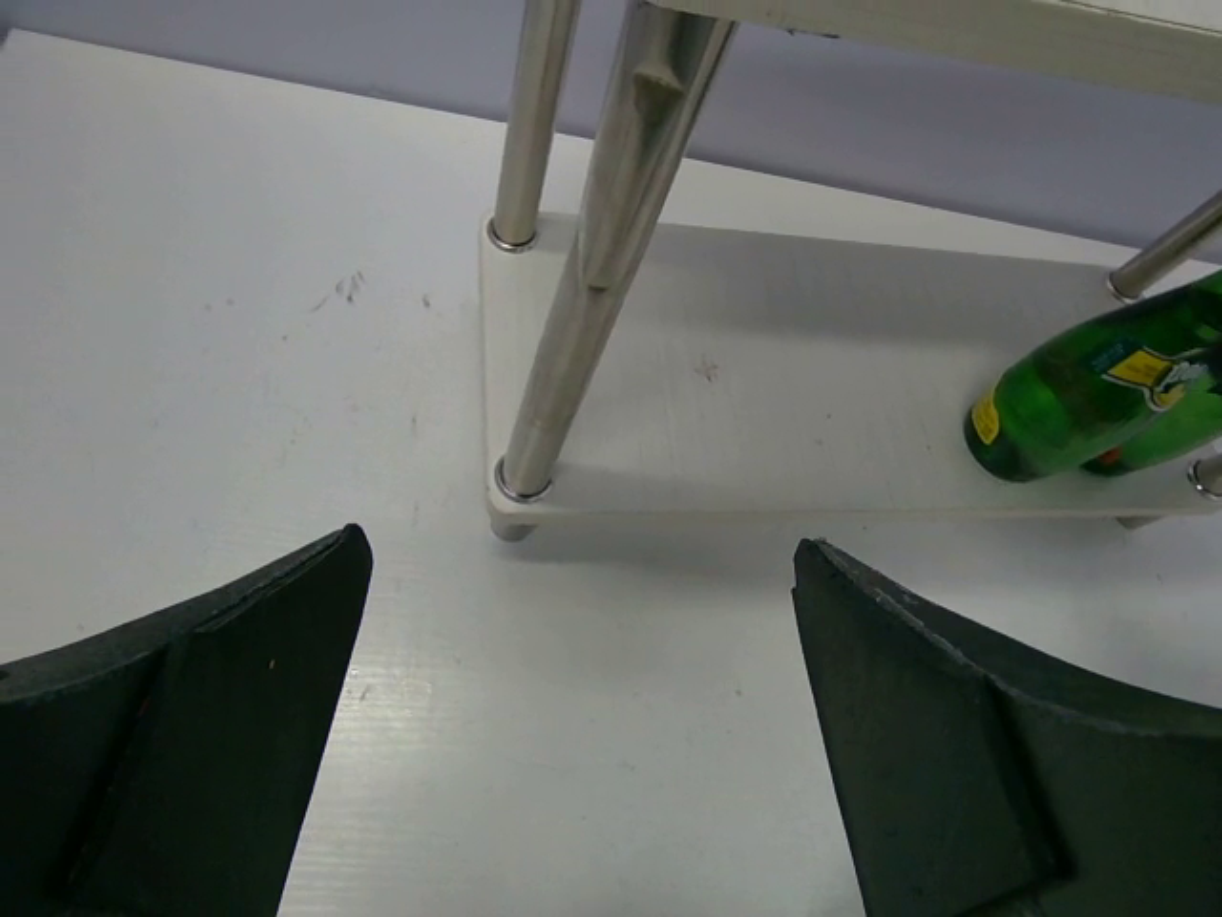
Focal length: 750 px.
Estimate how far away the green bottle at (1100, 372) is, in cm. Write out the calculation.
True size ≈ 6.4 cm
Edge pixels: (1077, 325), (1132, 435)
Apparent size = sqrt((1132 - 1077)^2 + (435 - 325)^2) = 123 px
Depth = focal length * true size / apparent size = 750 * 6.4 / 123 = 39.0 cm
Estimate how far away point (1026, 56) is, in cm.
15.6
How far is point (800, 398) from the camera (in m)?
0.44
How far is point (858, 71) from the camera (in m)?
0.53
